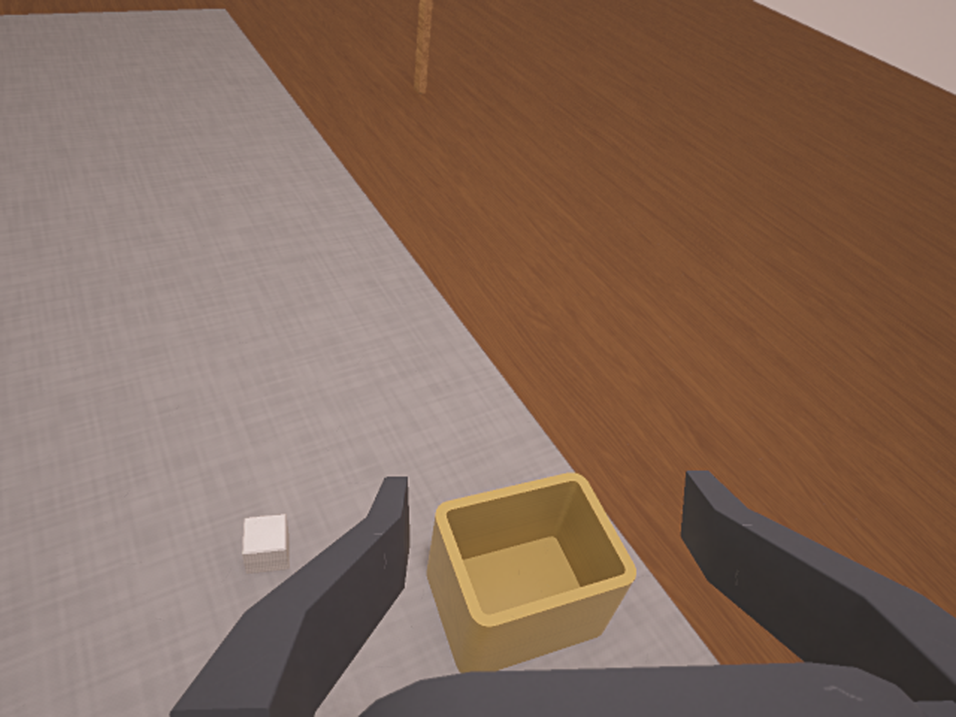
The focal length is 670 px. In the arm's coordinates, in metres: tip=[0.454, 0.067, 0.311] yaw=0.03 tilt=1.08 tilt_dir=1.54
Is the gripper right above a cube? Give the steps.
Cube: at (265, 544)
Going straight down, the gripper lands: below the picture
Error right in the picture: about -0.119 m
Error up in the picture: about 0.132 m
Picture right, in the arm's axes = (cos(yaw), sin(yaw)) = (cos(0.03), sin(0.03)) = (1.000, 0.030)
Picture up, in the arm's axes = (-sin(yaw), cos(yaw)) = (-0.030, 1.000)
Move = error right * picture right + error up * picture up = -0.119 * (1.000, 0.030) + 0.132 * (-0.030, 1.000) = (-0.123, 0.128) m
New position = tip + move = (0.454, 0.067) + (-0.123, 0.128) = (0.331, 0.195) m
Length of the move = sqrt((-0.123)^2 + 0.128^2) = 0.178 m
Lined up (within 0.02 m)? 0.178 >= 0.02, so no
